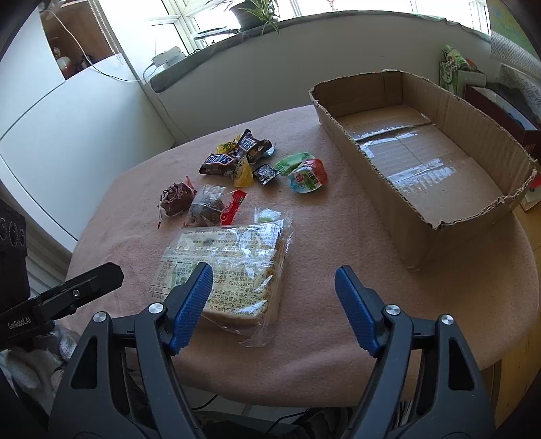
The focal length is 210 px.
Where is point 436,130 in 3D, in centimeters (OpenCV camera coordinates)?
(22.3, -11.3, 20.1)

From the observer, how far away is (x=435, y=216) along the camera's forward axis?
141 mm

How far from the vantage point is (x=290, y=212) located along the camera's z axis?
20.2 centimetres

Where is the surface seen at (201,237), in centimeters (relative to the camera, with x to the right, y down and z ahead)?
(-6.3, 2.2, 17.7)

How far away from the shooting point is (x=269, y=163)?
0.267m

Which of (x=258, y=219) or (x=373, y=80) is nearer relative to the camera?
(x=258, y=219)

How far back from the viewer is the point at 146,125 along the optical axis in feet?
2.218

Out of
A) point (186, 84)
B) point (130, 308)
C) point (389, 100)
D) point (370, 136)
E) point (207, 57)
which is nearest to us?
point (130, 308)

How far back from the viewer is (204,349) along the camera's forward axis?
0.462 feet

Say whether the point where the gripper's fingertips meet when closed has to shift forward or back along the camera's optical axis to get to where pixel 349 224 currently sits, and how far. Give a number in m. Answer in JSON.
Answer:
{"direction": "forward", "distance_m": 0.045}

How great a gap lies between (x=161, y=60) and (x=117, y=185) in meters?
0.550

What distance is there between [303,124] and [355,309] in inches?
11.41

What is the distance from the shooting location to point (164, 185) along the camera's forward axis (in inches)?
13.29

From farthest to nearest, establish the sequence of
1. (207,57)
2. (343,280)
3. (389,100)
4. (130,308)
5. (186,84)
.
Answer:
(186,84) > (207,57) > (389,100) > (130,308) > (343,280)

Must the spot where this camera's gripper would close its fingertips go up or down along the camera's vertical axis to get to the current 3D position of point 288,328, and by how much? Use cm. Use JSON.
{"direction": "down", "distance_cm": 4.8}

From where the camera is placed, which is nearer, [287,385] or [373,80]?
[287,385]

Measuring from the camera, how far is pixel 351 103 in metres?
0.269

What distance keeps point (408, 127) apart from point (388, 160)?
83 mm

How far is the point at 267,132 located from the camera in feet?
1.057

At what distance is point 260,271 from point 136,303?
0.583 ft

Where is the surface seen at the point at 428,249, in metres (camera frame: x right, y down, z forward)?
(0.094, 0.022, 0.098)

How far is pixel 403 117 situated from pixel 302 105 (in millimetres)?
535

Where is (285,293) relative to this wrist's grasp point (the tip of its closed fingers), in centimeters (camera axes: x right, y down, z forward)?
(0.9, 2.7, 2.6)

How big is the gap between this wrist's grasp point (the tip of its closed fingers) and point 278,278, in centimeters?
1.8

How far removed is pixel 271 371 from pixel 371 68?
0.841 meters

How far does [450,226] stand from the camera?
7.8cm

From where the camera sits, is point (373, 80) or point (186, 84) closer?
point (373, 80)
